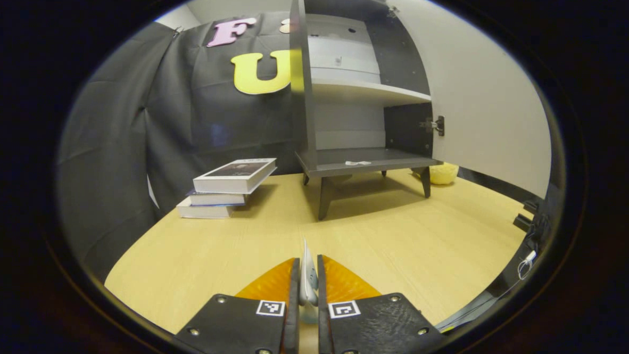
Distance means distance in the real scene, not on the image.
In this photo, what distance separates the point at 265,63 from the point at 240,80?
15.7cm

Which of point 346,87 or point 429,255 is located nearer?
point 429,255

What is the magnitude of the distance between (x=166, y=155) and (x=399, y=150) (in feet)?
3.217

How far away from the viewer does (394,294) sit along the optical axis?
0.064 metres

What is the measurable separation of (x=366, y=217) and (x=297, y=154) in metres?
0.326

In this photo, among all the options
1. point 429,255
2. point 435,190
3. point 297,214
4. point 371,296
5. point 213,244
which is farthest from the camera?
point 435,190

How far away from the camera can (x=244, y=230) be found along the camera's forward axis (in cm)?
33.5

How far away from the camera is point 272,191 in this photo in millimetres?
559

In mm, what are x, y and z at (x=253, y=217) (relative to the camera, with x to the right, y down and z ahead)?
(-151, 115, 389)

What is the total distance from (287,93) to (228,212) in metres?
0.595

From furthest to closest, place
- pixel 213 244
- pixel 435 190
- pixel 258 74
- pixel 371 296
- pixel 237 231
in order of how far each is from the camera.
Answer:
pixel 258 74 > pixel 435 190 > pixel 237 231 > pixel 213 244 > pixel 371 296

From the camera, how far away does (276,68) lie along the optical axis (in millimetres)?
628

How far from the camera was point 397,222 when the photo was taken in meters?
0.330

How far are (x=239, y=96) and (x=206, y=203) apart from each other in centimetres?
54.8

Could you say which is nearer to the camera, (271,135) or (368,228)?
(368,228)

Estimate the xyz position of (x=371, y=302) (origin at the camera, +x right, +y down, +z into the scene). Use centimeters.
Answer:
(3.0, 7.3, 6.1)

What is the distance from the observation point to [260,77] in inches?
24.54

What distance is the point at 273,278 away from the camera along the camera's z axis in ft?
0.318

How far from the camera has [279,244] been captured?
290 millimetres

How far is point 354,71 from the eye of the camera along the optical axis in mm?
520

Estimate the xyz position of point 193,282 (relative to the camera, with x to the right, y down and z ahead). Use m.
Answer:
(-0.188, 0.188, 0.164)

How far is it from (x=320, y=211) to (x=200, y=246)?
0.277 meters

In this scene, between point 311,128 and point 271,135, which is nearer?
point 311,128
